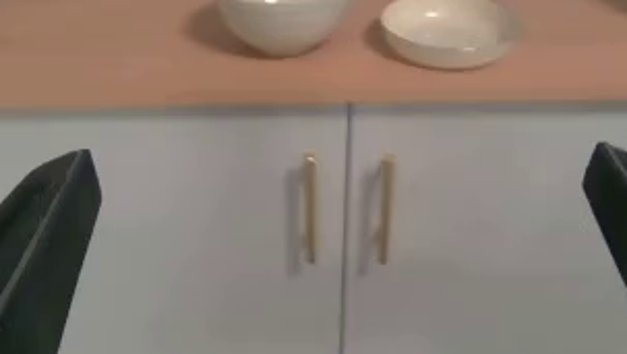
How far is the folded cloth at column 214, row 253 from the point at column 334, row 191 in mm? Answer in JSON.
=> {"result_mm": null}
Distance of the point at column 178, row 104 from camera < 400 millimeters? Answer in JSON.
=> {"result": false}
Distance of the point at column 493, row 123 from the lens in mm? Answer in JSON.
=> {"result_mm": 664}
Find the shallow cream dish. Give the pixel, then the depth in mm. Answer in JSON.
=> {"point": [448, 27], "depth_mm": 717}
